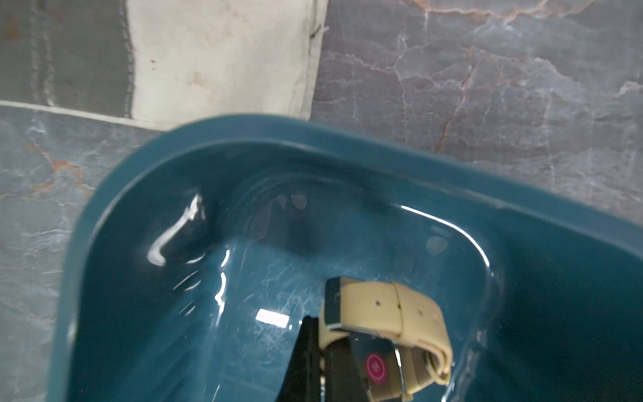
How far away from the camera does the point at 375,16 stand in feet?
0.343

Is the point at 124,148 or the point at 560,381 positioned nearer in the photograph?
the point at 560,381

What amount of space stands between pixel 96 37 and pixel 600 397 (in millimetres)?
231

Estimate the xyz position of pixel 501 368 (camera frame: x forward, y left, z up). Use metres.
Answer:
(0.110, -0.082, -0.071)

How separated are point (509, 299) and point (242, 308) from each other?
12.9cm

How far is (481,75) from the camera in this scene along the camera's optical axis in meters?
0.107

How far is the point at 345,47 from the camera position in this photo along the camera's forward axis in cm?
10.7

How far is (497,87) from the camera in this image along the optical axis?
10.7 centimetres

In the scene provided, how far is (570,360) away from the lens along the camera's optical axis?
0.087 meters

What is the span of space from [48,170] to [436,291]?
20.6cm

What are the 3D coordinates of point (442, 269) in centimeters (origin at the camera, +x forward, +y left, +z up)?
(11.8, -5.9, -3.1)

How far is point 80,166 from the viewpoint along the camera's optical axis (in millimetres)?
122

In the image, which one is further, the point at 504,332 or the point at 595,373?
the point at 504,332

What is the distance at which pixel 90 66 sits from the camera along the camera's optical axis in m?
0.108

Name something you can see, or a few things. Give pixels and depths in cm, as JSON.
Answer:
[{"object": "beige watch", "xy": [382, 314], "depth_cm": 7.8}, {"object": "striped cloth", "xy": [225, 50], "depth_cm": 10.6}]

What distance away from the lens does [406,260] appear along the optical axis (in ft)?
0.386

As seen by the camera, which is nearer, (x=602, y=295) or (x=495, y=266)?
(x=602, y=295)

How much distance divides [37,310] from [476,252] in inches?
9.45
